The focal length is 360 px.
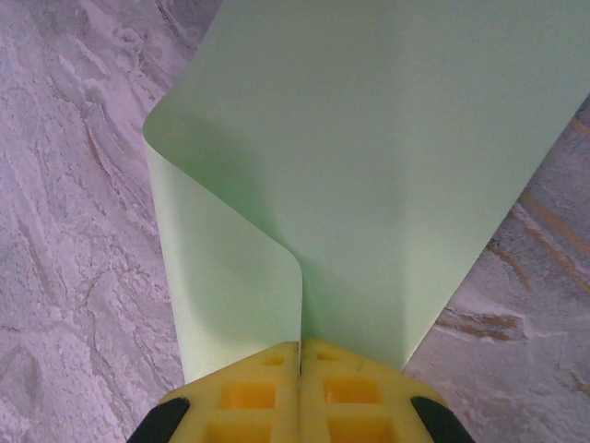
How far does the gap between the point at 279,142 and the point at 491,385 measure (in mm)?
77

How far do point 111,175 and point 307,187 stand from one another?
0.082m

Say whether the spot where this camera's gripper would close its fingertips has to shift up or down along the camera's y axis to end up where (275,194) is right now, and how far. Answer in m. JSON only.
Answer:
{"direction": "up", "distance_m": 0.043}

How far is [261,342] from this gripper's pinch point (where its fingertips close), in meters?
0.012

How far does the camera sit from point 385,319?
86mm

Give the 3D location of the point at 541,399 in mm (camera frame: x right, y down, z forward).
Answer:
(50, 36, 73)

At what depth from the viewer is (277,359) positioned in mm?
81

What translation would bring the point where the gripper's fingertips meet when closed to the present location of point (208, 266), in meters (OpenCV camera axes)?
(-0.027, -0.022, 0.015)

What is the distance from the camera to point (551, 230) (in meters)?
0.073

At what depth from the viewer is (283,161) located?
3.89 inches

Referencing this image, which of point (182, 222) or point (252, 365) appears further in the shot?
point (182, 222)

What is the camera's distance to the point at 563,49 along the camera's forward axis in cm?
7.2

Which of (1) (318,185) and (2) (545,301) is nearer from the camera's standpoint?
(2) (545,301)

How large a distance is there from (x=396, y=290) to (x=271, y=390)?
0.119 feet

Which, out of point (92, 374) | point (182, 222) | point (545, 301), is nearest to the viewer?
point (545, 301)

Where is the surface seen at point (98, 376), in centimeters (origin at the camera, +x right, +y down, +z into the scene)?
(-7.5, 5.8, 13.4)

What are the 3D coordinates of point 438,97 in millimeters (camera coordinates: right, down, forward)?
(32, -28, 81)

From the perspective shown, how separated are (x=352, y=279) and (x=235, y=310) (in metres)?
0.036

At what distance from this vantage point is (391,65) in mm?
86

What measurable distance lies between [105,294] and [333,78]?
0.111m

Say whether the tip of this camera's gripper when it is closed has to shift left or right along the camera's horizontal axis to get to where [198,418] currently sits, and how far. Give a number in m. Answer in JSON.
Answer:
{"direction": "left", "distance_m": 0.017}

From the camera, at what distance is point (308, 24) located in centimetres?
9.7

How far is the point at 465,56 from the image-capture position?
7.9 cm

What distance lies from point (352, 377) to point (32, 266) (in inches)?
5.99

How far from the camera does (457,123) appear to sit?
79 mm

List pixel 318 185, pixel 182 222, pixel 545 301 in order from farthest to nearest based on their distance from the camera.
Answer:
1. pixel 182 222
2. pixel 318 185
3. pixel 545 301

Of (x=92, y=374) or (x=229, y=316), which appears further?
(x=92, y=374)
